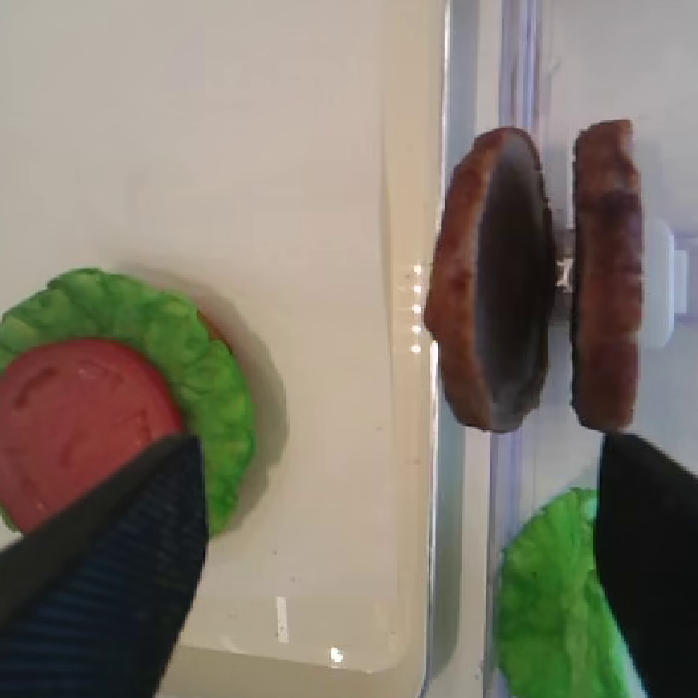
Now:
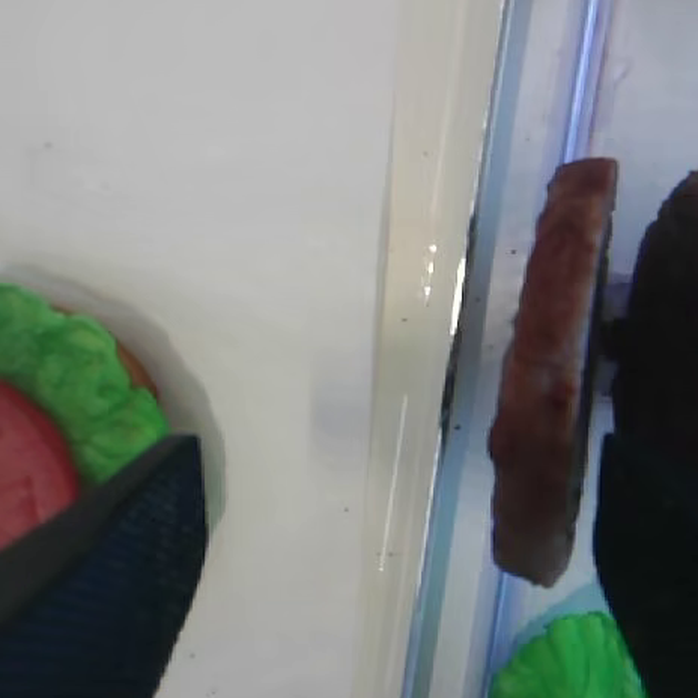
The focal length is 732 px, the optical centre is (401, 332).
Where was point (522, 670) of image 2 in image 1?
[526, 543]
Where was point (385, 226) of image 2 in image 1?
[386, 205]
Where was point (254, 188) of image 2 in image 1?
[287, 188]
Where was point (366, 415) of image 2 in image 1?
[385, 353]
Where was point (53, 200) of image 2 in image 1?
[147, 214]
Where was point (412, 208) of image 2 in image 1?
[405, 189]
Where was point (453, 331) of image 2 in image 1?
hidden
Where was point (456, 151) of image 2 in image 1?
[433, 142]
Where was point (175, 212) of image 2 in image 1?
[232, 213]
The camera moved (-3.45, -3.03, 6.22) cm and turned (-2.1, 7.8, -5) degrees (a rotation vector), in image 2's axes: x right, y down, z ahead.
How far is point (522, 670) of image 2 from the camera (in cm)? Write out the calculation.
Same point in image 1: (526, 543)
Lens distortion: small
Corrected for the turn = (526, 543) rotated by (2.1, -7.8, 5) degrees = (407, 517)
Parallax in y = 517 - 670 = -153 px
Pixels from centre = 517 - 332 = 185 px
Depth = (focal length * move down - pixels from centre * move ahead) / parallax = (732 * (-3.03) - 185 * 6.22) / (-153) = (-2217.96 - 1150.7) / (-153) = -3368.66 / (-153) = 22.0 cm
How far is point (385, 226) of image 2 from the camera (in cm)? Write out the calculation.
Same point in image 1: (386, 205)
Lens distortion: small
Corrected for the turn = (386, 205) rotated by (2.1, -7.8, 5) degrees = (298, 170)
Parallax in x = 298 - 385 = -87 px
Pixels from centre = 298 - 401 = -103 px
Depth = (focal length * move right - pixels from centre * move ahead) / parallax = (732 * (-3.45) - (-103) * 6.22) / (-87) = (-2525.4 - (-640.66)) / (-87) = -1884.74 / (-87) = 21.7 cm
